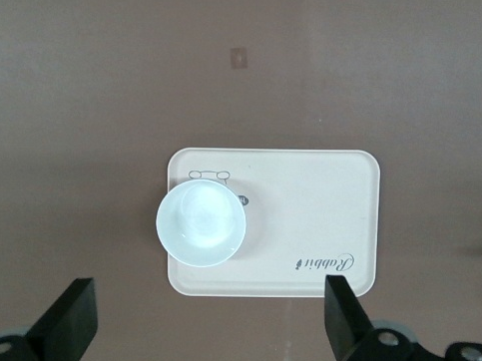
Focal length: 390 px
Input: Along the gripper's pointing direction, would the white bowl at pixel 201,222 lie beyond a 20 cm advance?
Output: yes
Input: how much left or right till im lined up with the tray at pixel 309,200
Report lengths in centimetres.
Output: 11.7 cm to the right
Input: what's the side-to-side gap from the fingers to the white bowl at pixel 201,222
Report lengths in centimetres.
Output: 4.1 cm to the left
Input: Depth of the tray at pixel 309,200 from the viewer, in centimetres?
Output: 56.6 cm
